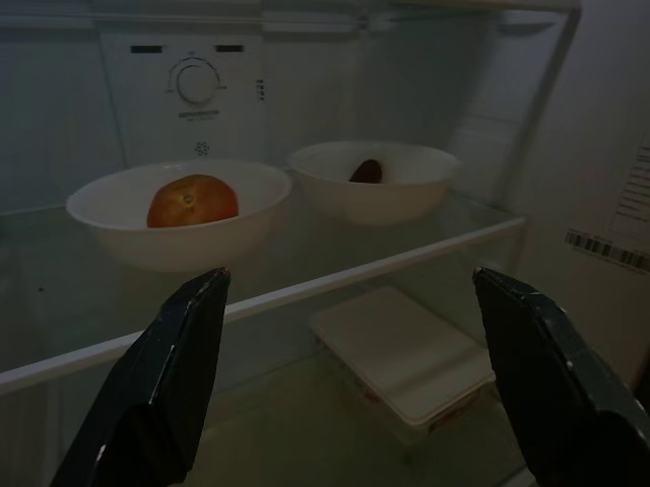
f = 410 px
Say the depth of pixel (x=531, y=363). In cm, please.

About 7.7 cm from the camera.

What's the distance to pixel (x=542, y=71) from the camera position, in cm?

Roughly 32.4 cm.

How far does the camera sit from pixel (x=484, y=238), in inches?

Depth: 13.5 in.

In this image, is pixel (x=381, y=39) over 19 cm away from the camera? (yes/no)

Yes

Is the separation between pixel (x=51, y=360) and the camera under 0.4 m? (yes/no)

Yes

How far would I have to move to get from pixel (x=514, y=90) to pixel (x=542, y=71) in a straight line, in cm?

The distance is about 2.6 cm.

